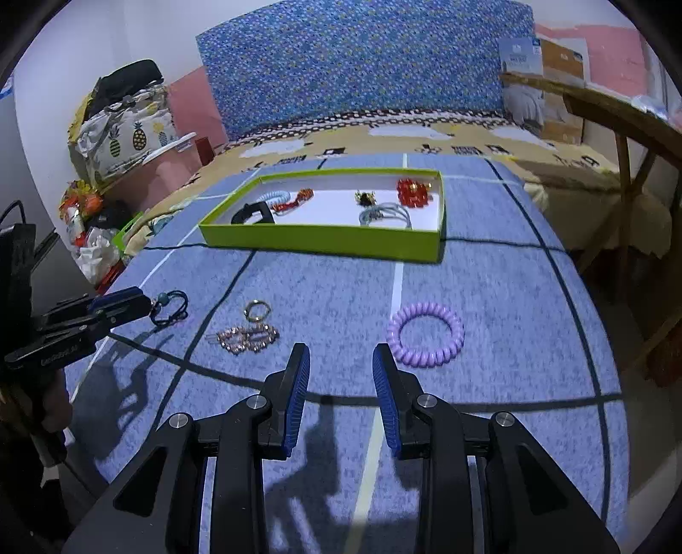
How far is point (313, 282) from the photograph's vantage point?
8.91 inches

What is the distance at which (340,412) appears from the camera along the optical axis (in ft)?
0.46

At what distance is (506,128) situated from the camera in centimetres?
87.1

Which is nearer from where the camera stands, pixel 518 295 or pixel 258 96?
pixel 518 295

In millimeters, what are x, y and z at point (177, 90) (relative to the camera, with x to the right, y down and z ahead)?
(-1046, -1261, 1092)

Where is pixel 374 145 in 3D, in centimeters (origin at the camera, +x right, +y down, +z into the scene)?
(11.4, -45.5, 75.9)

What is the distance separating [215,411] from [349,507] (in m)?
0.10

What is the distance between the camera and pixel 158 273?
11.36 inches

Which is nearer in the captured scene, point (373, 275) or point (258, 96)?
point (373, 275)

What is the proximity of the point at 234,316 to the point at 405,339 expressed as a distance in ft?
0.46

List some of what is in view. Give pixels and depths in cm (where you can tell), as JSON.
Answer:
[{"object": "black hair tie", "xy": [173, 308]}, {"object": "rhinestone clip", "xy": [247, 337], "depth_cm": 19.2}, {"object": "purple coil band", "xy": [425, 328]}, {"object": "gold ring", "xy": [257, 308]}, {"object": "red beads", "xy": [412, 192], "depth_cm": 29.5}, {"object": "green tray", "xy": [324, 243], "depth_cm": 24.2}]

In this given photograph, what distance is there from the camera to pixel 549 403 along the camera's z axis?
0.11 meters

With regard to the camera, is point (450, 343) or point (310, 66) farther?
point (310, 66)

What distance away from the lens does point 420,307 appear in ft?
0.60

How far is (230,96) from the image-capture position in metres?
1.17

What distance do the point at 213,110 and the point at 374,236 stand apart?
5.444 ft

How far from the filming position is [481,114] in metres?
1.06

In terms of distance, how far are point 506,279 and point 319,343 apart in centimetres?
16.3
